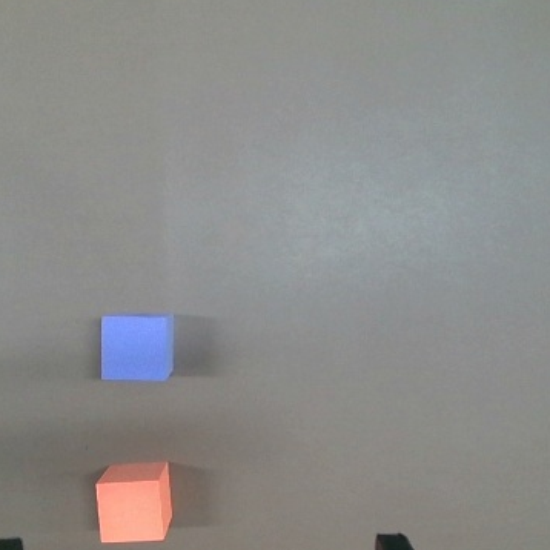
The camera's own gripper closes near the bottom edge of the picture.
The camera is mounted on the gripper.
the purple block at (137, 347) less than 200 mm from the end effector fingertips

nope

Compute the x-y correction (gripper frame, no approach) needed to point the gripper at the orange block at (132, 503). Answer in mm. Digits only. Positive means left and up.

89, -154

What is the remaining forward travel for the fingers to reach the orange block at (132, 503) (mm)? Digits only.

394

